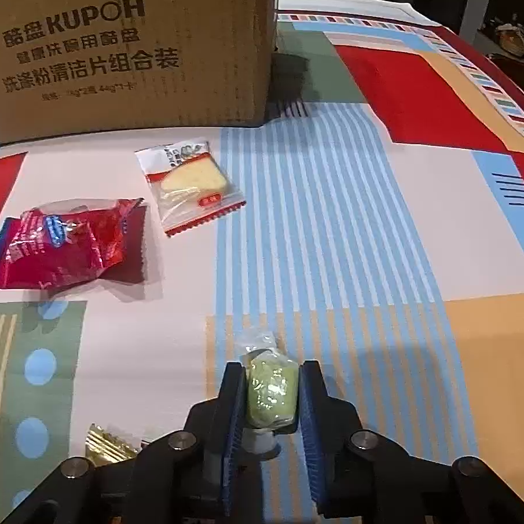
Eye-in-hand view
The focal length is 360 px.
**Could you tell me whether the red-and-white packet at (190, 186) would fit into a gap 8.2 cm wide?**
Yes

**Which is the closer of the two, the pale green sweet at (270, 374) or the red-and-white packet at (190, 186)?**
pale green sweet

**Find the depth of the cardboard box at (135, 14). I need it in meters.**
0.141

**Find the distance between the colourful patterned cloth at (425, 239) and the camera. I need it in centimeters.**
16.6

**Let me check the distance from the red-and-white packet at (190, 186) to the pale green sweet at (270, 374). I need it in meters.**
0.103

